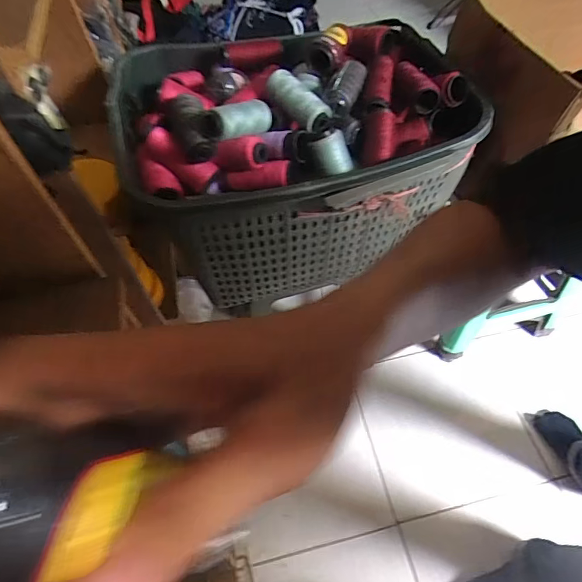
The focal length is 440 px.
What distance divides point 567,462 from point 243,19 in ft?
5.402

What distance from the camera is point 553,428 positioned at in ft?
3.558

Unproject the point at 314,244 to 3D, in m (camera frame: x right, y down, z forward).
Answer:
(0.037, -0.074, 0.692)

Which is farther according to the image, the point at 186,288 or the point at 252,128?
the point at 186,288

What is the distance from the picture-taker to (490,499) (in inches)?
40.60

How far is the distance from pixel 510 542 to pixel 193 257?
0.926 metres

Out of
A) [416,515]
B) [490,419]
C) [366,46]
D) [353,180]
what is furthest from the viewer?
[490,419]

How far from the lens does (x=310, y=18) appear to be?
1.736 metres

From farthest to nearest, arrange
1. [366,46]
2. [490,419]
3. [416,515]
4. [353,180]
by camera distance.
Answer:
1. [490,419]
2. [416,515]
3. [366,46]
4. [353,180]

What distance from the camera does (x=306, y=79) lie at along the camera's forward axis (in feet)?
2.199

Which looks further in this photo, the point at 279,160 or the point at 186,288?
the point at 186,288

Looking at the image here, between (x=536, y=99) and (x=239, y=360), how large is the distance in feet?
2.335

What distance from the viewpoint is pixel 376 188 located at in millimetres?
592

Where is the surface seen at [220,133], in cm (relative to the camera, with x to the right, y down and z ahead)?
(-9.6, -21.4, 59.3)

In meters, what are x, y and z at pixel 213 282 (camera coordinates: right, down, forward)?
(-0.133, -0.015, 0.757)

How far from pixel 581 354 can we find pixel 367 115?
0.905 metres

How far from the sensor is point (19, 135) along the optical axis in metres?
0.480

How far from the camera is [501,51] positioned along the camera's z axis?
0.620m

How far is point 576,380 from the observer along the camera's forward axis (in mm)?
1110

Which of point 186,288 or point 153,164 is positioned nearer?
point 153,164

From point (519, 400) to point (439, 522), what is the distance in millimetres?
375

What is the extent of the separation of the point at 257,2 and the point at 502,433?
1666mm

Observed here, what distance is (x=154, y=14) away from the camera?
1277mm
